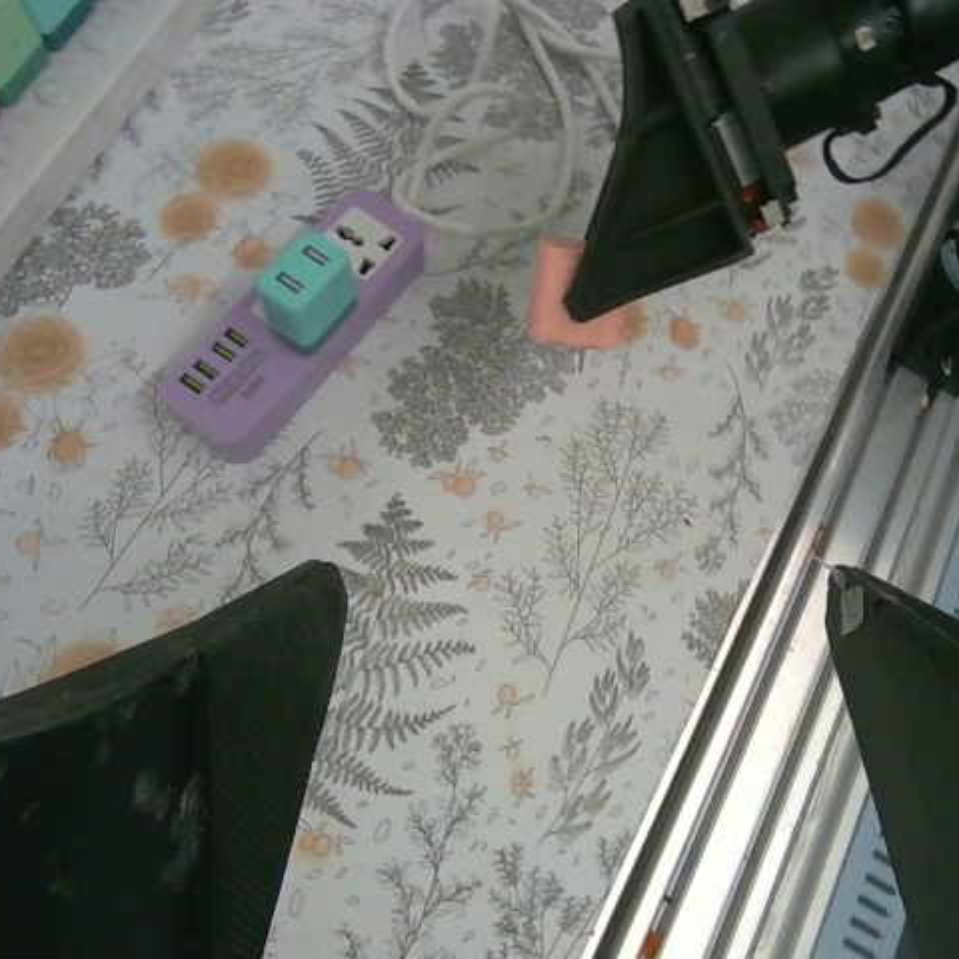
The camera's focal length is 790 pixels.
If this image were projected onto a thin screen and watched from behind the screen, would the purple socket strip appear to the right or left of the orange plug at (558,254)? right
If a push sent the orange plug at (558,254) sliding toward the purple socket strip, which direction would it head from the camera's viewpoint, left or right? left
